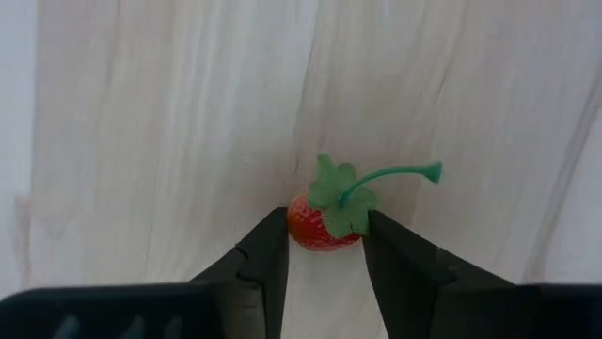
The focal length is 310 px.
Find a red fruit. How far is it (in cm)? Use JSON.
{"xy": [308, 231], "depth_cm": 9.7}
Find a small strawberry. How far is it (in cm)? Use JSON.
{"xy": [326, 215], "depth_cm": 9.6}
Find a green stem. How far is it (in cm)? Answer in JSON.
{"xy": [429, 170], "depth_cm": 10.7}
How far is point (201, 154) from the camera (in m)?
0.110
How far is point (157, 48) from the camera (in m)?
0.104
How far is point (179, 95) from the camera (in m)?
0.106
